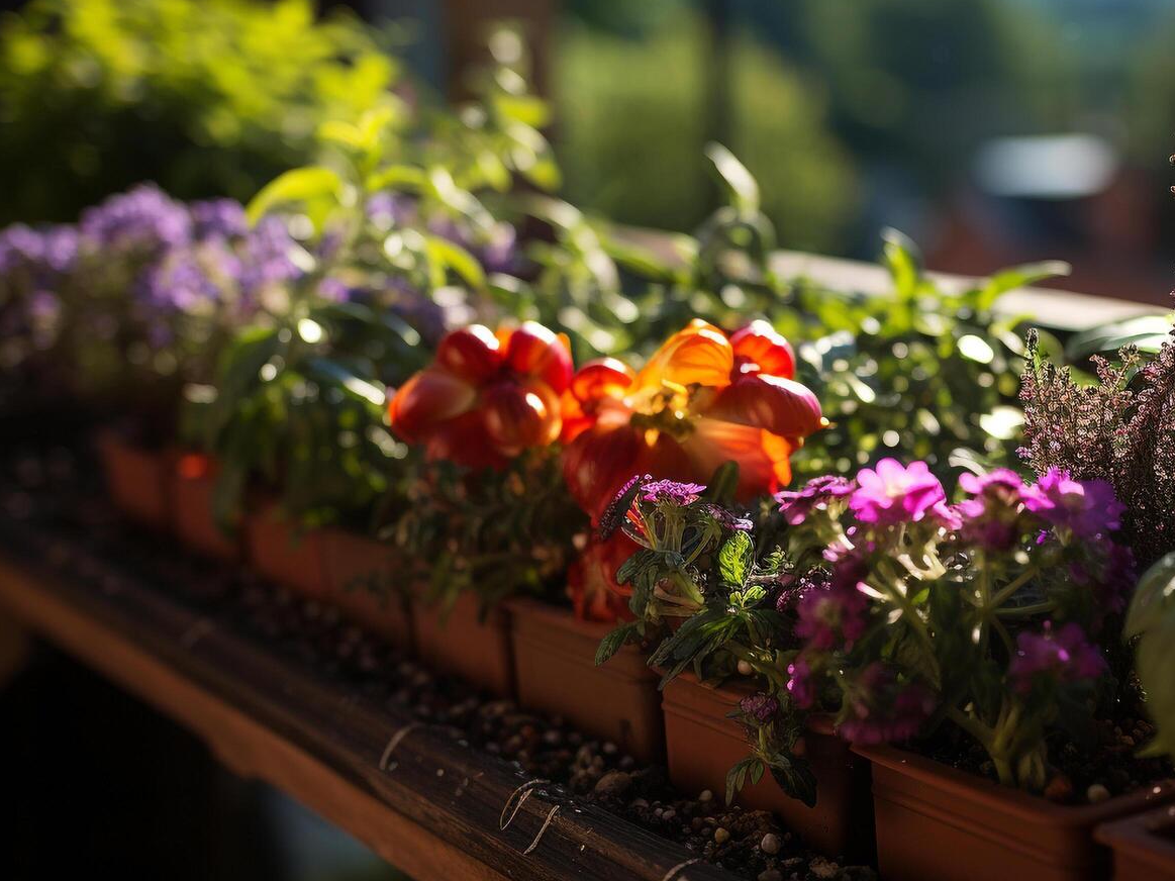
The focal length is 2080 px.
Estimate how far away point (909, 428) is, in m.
1.157
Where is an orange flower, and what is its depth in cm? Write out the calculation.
Location: (687, 415)
Edge pixels: (562, 439), (808, 391)
Size in pixels = √((808 − 562)² + (439 − 391)²) = 251 px
Real size ≈ 12.2 cm
Distance = focal length × real size / size in pixels = 2080 × 12.2 / 251 = 101.1 cm
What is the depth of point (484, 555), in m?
1.120
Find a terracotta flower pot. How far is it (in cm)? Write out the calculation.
Location: (728, 745)
Edge pixels: (665, 710), (872, 826)
Size in pixels = √((872 − 665)² + (826 − 710)²) = 237 px
Real size ≈ 11.0 cm
Distance = focal length × real size / size in pixels = 2080 × 11.0 / 237 = 96.5 cm
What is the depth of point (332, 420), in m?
1.253
